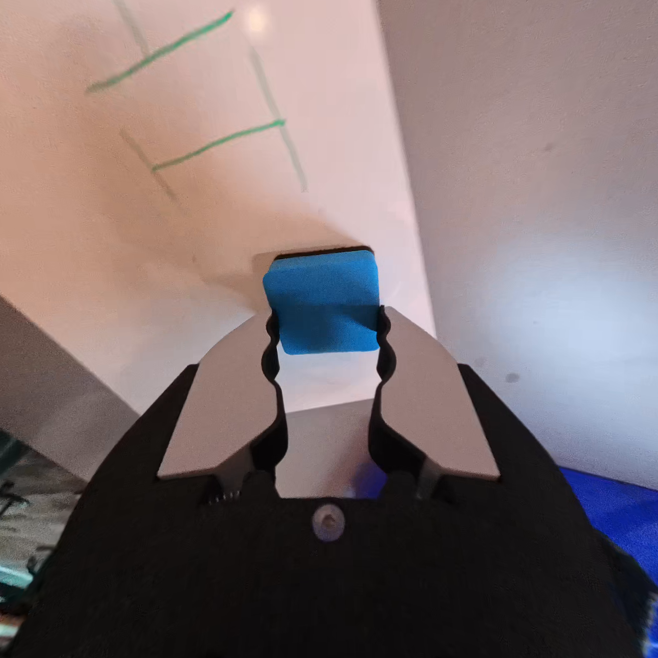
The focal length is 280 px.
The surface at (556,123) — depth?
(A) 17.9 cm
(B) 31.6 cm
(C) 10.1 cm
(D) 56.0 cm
C

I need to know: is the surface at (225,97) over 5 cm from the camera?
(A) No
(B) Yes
B

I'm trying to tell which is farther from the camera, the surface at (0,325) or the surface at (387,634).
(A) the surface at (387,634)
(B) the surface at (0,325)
B

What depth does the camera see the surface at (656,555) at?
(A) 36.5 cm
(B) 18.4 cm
B

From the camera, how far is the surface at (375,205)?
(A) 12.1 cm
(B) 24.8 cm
A

